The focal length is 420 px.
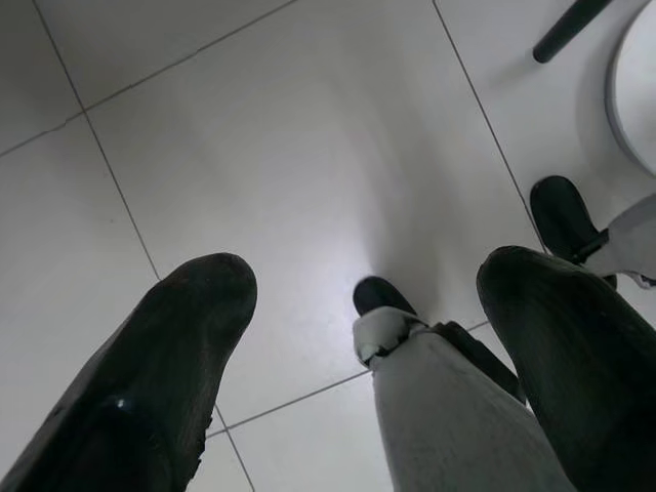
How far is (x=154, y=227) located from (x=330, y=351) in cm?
33.6

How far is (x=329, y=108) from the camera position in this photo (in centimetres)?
61.4

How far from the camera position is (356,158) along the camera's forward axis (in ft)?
2.02

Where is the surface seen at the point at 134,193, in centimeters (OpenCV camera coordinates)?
(-31.3, -8.0, 65.3)

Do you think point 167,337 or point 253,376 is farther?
point 253,376

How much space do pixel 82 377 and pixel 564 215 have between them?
0.63 m

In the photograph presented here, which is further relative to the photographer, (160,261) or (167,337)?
(160,261)

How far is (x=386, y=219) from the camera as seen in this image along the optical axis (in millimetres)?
615

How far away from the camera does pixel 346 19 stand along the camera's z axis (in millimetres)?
607

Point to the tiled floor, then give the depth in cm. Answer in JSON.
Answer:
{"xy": [256, 154], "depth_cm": 62.8}

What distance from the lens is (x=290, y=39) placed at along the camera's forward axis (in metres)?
0.61

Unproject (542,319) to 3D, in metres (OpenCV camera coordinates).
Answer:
(0.038, 0.014, 0.076)

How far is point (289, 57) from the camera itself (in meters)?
0.62

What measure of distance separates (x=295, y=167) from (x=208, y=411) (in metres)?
0.56

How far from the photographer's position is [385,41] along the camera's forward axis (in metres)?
0.60

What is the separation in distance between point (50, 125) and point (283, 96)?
378 mm

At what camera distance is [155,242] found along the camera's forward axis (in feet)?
2.14

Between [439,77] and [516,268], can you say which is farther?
[439,77]
